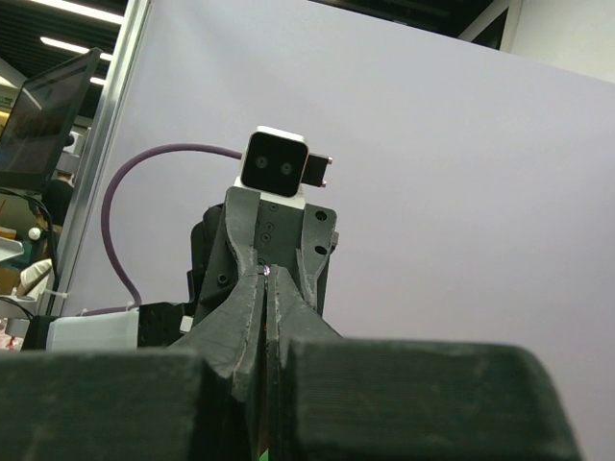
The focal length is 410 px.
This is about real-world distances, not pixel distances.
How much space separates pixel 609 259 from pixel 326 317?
0.506 metres

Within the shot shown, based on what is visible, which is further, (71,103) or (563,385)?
(563,385)

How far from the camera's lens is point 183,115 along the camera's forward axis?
68.0 centimetres

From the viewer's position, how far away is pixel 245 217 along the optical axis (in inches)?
9.71

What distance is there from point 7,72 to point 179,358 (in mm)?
5695

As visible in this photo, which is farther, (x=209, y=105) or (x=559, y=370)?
(x=559, y=370)

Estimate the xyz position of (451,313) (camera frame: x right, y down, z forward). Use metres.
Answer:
(0.242, 0.142, 0.730)

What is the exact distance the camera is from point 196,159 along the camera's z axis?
0.680 meters

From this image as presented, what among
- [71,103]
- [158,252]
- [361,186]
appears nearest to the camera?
[71,103]

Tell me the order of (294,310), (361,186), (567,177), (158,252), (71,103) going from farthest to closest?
1. (567,177)
2. (361,186)
3. (158,252)
4. (71,103)
5. (294,310)

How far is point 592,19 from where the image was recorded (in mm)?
1469

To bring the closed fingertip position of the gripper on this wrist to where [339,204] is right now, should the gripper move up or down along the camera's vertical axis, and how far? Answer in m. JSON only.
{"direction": "up", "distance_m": 0.062}

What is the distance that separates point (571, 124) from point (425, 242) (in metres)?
0.335

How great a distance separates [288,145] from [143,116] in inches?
19.18

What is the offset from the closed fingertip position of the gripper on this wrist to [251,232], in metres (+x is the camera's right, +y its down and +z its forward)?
(-0.012, -0.016, 0.090)

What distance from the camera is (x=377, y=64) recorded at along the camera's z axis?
72.4cm

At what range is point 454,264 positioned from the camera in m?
0.732

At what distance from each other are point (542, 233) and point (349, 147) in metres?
0.368

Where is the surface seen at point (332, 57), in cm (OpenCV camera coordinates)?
(4.2, -29.9, 71.4)

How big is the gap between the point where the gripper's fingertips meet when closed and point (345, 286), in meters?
0.553

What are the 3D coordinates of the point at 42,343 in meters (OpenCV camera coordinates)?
(-0.303, 0.130, 0.442)

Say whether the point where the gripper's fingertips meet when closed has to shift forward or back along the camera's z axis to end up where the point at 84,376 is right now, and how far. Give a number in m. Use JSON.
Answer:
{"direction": "back", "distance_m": 0.116}

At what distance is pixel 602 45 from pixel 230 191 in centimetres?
157.6

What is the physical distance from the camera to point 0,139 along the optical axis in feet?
2.309

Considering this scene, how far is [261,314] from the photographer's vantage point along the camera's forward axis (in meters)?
0.099

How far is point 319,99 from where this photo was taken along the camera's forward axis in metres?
0.709

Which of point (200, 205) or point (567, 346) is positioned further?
point (567, 346)
